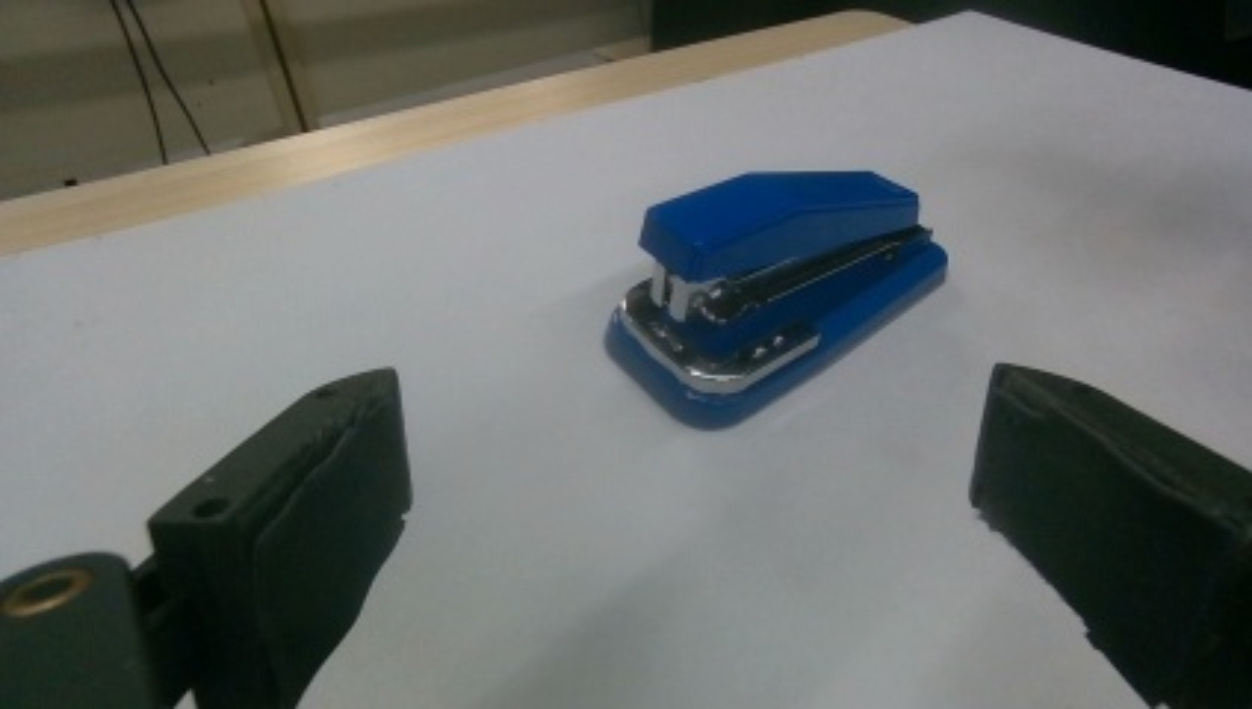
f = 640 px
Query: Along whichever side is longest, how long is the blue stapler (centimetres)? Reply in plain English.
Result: Roughly 11.4 centimetres.
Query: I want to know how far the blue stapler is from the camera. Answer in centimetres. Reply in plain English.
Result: I'd say 19.6 centimetres.
